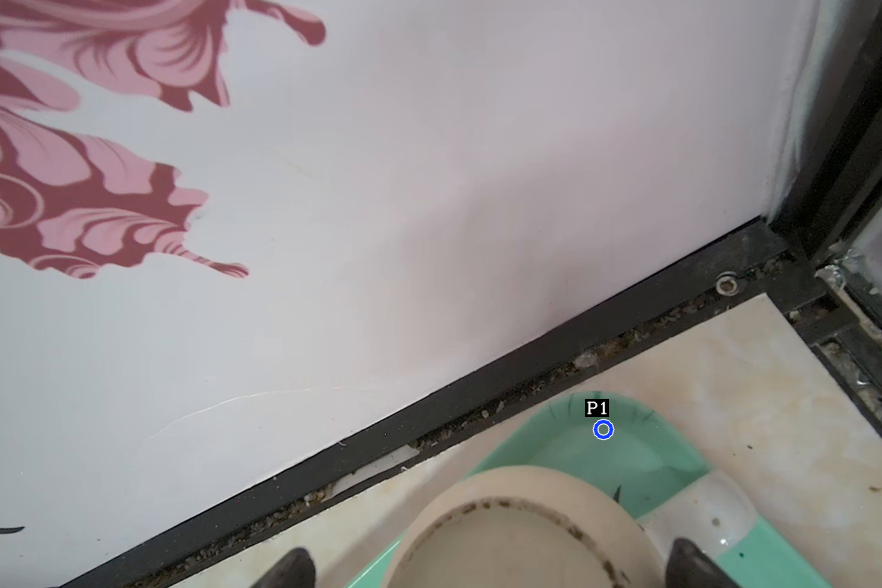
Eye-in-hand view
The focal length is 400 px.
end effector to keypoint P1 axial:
8.9 cm.
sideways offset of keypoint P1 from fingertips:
Right 5.6 cm.
